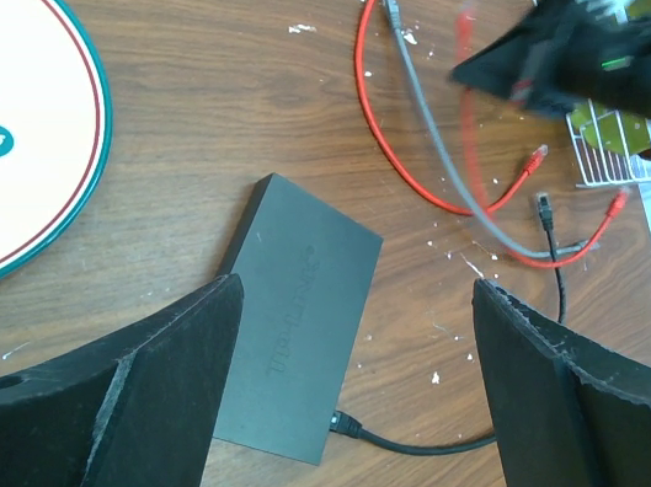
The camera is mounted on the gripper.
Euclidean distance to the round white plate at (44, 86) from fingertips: 21.6 cm
